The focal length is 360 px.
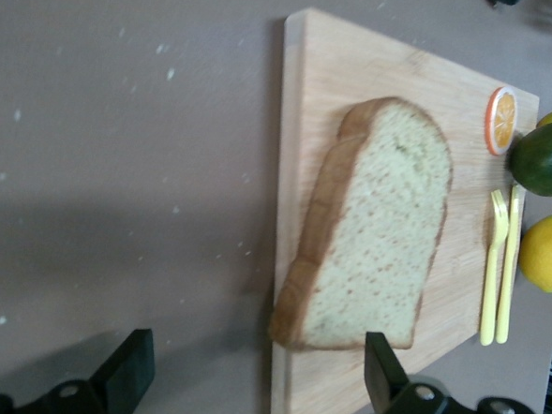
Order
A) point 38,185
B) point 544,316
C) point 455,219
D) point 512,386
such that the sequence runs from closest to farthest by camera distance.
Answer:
1. point 38,185
2. point 455,219
3. point 512,386
4. point 544,316

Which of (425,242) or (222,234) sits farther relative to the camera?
(425,242)

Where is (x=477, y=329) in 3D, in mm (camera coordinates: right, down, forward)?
(200, 121, 351)

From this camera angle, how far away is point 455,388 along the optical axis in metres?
0.364

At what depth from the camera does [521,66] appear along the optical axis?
0.365 metres

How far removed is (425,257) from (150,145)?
0.591 feet

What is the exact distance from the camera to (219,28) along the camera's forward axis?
163mm

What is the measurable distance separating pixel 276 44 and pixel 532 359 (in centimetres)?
58.7

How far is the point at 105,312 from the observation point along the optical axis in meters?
0.149

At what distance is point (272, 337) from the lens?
0.600ft

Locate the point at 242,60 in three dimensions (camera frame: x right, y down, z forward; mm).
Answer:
(-16, -69, 172)

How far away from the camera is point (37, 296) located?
0.439ft

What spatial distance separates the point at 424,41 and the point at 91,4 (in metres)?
0.219

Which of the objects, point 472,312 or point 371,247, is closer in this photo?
point 371,247

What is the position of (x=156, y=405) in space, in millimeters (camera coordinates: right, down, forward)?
(-55, 91, 167)

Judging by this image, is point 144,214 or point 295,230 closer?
point 144,214

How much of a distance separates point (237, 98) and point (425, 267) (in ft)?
0.526

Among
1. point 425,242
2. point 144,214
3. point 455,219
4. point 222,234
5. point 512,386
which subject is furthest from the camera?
point 512,386

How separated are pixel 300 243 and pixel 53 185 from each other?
11.2 centimetres

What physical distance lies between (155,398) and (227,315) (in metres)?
0.049

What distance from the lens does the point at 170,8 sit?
0.149 m

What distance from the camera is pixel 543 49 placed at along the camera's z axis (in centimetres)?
39.4

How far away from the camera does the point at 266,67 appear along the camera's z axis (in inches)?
7.11
